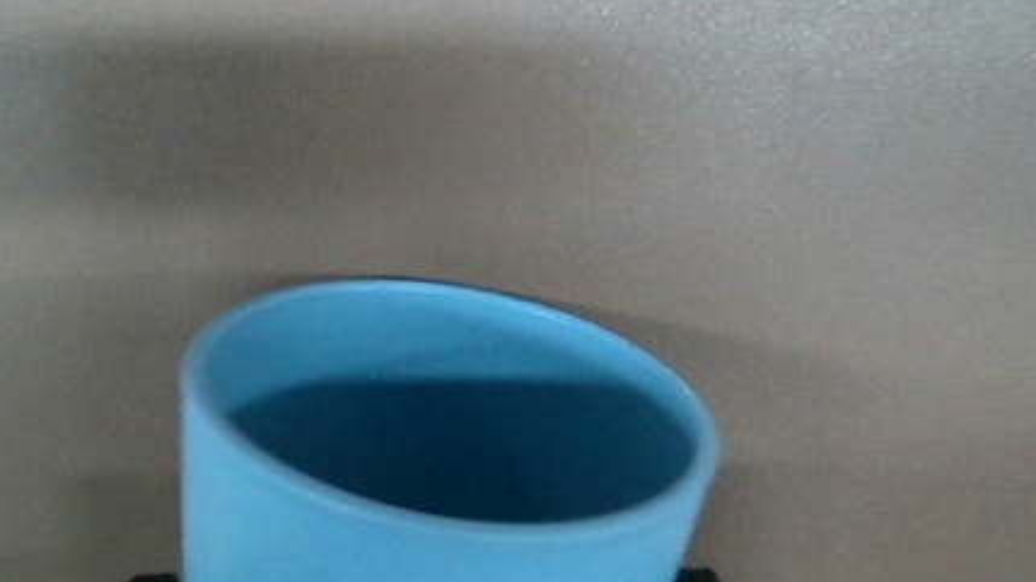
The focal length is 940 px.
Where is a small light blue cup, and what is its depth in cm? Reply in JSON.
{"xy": [447, 481], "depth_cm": 17.5}
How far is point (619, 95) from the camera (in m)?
0.156
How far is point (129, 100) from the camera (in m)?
0.158
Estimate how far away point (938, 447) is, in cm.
17.1
